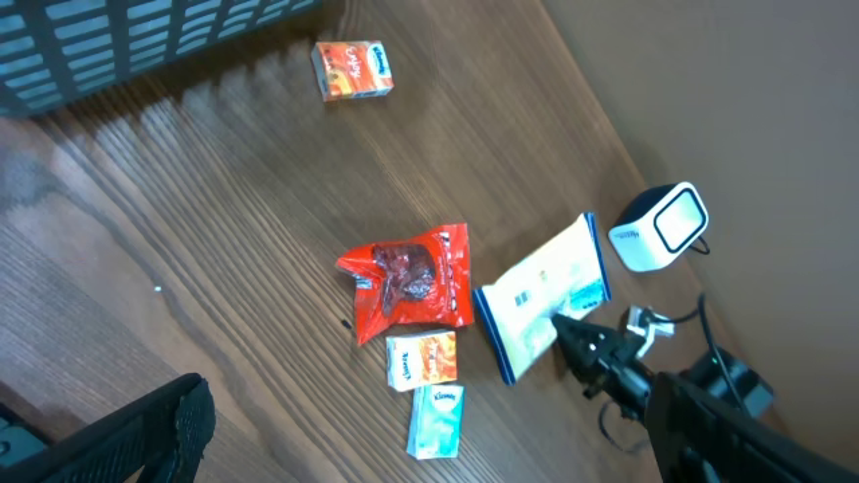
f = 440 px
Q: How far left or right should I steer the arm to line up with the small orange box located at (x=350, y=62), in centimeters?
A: 8.0 cm left
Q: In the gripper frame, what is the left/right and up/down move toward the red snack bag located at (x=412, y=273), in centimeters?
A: 1.7 cm left; 14.2 cm down
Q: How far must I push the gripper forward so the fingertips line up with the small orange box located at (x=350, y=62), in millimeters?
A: 400 mm
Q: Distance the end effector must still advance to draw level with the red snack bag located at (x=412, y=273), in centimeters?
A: 29.9 cm
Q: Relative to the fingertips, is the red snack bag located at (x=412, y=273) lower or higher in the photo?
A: higher
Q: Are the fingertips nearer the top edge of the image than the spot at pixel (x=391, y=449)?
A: yes
